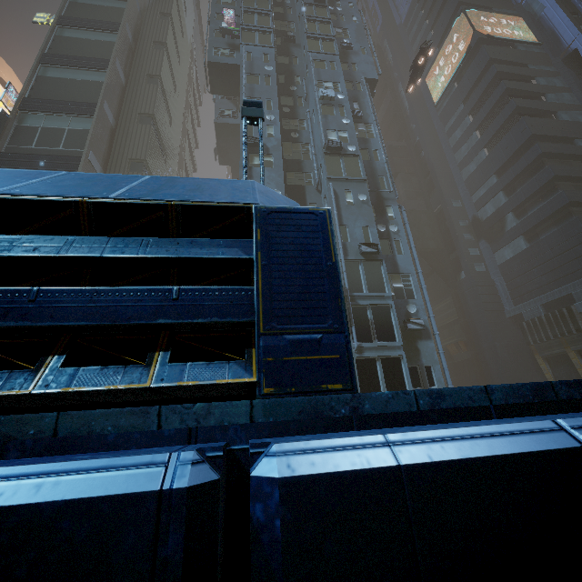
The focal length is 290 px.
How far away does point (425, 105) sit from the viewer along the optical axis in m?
42.9

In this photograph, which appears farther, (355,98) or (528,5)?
(528,5)

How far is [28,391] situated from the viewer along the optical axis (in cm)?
129

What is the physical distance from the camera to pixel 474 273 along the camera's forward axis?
3178 cm

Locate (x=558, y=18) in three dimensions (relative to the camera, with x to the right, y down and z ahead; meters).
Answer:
(31.15, -31.68, 33.84)

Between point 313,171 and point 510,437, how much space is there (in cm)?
2380

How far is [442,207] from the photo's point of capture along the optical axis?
36.1 m

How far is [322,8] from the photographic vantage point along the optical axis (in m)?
30.2

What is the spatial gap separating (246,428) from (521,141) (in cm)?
3897

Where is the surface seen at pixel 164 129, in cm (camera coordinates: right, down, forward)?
(-1388, -1766, 3184)

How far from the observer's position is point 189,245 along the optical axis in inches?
68.6

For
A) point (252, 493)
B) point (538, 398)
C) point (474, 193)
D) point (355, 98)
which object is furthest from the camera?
point (474, 193)

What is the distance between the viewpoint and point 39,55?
25266mm

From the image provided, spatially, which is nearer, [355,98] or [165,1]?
[355,98]

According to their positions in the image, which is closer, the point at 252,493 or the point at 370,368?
the point at 252,493

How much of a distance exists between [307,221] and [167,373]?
3.92 feet

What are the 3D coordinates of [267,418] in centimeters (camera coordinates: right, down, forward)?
(-11, 60, 137)

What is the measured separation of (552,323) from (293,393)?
3201 centimetres

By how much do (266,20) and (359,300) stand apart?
96.3 ft

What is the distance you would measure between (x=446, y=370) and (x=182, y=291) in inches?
783

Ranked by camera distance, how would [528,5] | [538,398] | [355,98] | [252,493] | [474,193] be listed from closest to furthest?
[252,493], [538,398], [355,98], [474,193], [528,5]

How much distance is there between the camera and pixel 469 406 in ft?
5.00

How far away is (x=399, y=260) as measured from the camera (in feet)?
67.1
